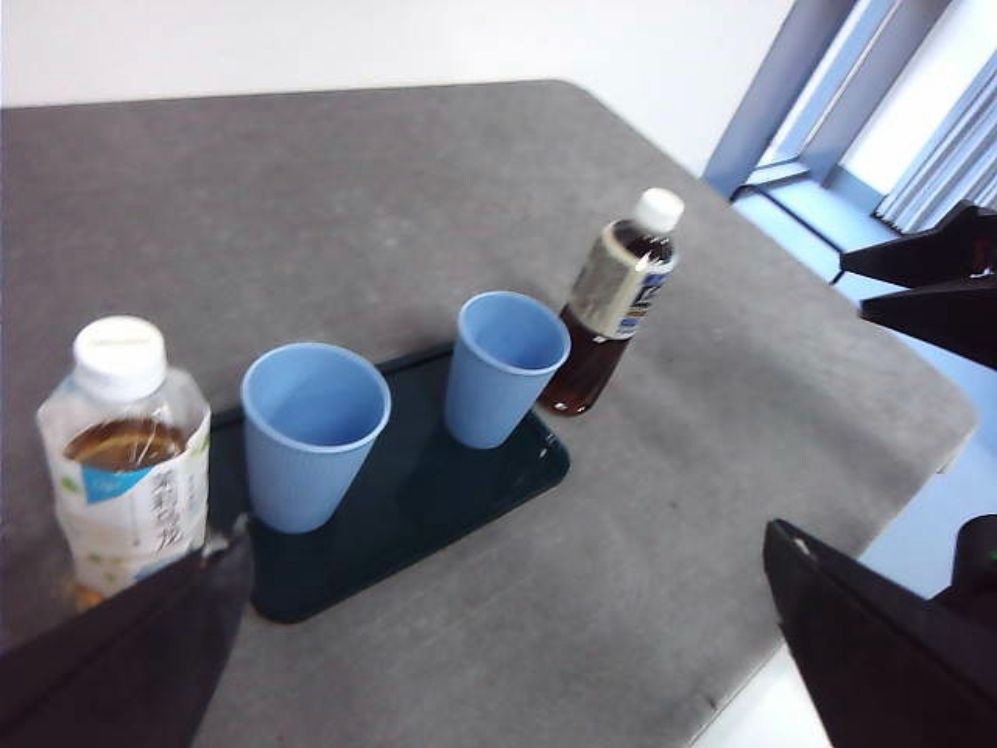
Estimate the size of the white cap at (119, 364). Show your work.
Actual size ≈ 3.3 cm
Opposite edges: (119, 317), (119, 401)
Size in the image = 401 - 317 = 84 px
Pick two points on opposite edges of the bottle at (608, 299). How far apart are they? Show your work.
Actual size ≈ 6.1 cm
Opposite edges: (576, 281), (642, 319)
Size in the image = √((642 - 576)² + (319 - 281)²) = 76 px
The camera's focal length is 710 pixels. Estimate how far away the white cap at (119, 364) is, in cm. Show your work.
Distance from the camera = focal length × actual size / size in the image = 710 × 3.3 / 84 = 27.9 cm
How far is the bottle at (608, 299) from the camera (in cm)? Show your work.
Distance from the camera = focal length × actual size / size in the image = 710 × 6.1 / 76 = 57.0 cm
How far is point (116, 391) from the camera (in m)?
0.279
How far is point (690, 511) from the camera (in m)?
0.618
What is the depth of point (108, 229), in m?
0.613
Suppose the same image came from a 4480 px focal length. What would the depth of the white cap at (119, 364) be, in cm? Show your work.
Distance from the camera = focal length × actual size / size in the image = 4480 × 3.3 / 84 = 176.0 cm
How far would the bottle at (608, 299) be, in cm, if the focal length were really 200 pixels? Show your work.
Distance from the camera = focal length × actual size / size in the image = 200 × 6.1 / 76 = 16.1 cm
